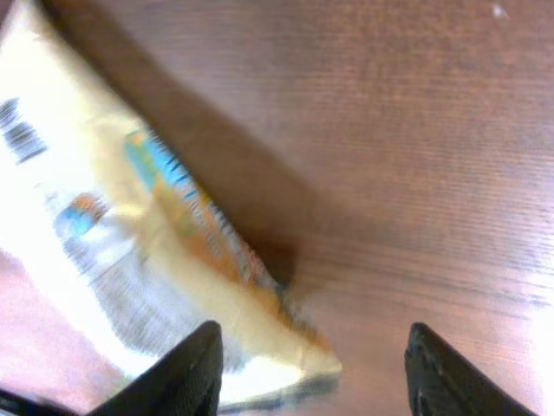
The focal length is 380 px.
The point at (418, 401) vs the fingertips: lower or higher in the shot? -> Lower
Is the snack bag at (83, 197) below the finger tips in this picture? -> No
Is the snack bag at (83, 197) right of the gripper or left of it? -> Left
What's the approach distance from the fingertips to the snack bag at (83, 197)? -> 0.074m
